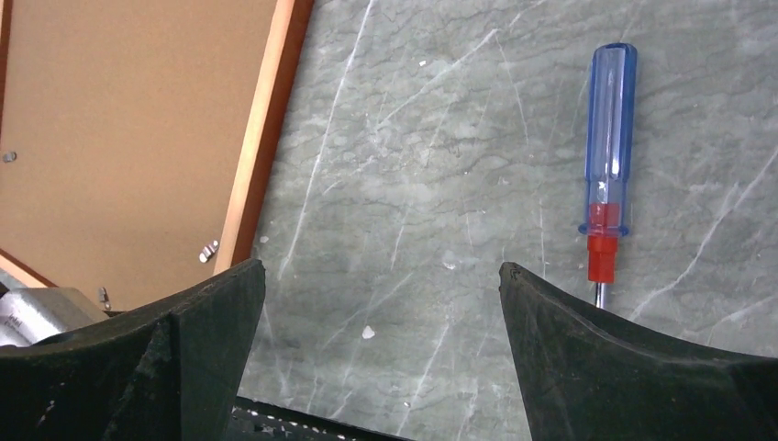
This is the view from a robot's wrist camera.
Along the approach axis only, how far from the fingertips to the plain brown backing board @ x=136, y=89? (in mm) 218 mm
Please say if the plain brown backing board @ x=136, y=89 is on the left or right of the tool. Left
